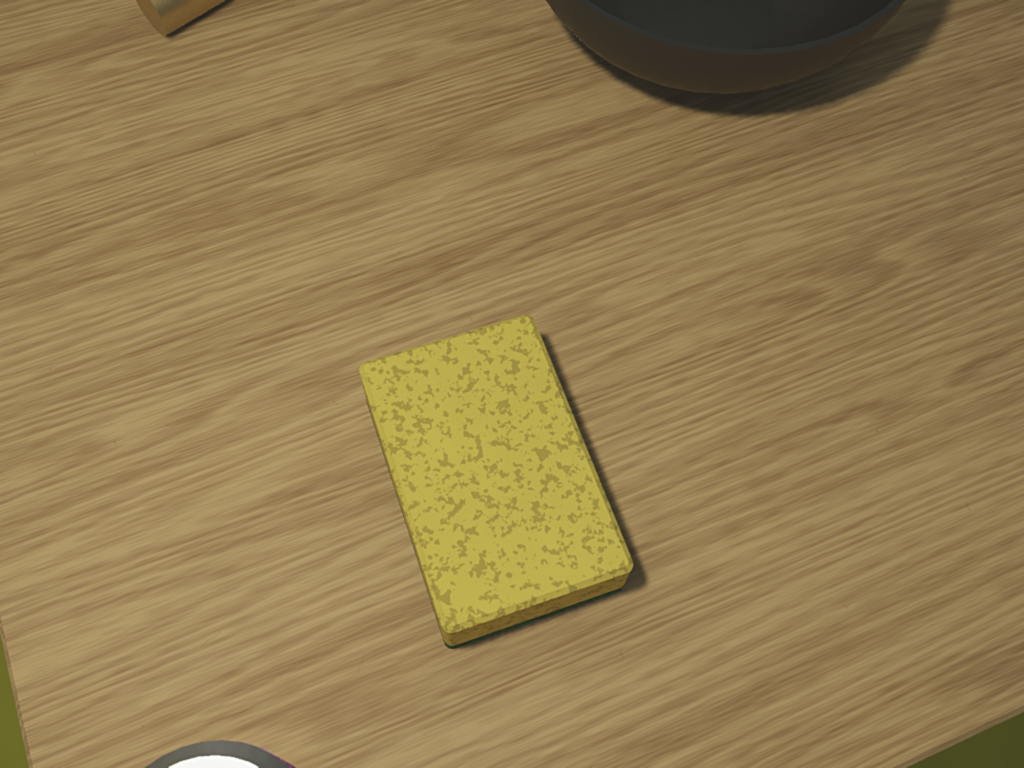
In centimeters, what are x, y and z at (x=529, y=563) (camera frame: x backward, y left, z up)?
(-36.9, -0.6, -6.3)

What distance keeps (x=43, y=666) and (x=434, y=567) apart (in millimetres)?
147

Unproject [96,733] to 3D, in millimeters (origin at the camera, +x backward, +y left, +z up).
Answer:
(-371, 146, -123)

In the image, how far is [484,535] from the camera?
0.373 m

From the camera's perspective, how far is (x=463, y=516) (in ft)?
1.232

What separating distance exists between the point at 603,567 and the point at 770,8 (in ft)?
1.000

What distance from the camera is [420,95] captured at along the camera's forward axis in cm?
49.4

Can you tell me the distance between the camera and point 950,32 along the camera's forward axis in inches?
20.49

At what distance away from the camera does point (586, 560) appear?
0.370m

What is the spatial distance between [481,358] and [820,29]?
24.3 cm

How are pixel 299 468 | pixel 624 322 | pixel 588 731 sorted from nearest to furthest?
pixel 588 731 → pixel 299 468 → pixel 624 322

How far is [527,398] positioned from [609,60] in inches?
6.55

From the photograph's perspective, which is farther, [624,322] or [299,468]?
[624,322]

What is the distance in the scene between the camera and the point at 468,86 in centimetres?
49.7

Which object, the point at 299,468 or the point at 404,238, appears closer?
the point at 299,468

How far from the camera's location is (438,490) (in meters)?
0.379

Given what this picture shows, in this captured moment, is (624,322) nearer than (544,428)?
No

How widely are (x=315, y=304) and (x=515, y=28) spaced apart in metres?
0.176

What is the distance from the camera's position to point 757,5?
51.9cm

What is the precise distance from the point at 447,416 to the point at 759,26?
0.868 feet

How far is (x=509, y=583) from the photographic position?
1.200ft

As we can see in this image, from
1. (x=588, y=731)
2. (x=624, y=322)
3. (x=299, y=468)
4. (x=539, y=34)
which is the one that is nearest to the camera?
(x=588, y=731)

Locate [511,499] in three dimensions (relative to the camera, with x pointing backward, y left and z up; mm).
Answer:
(-379, 0, -41)
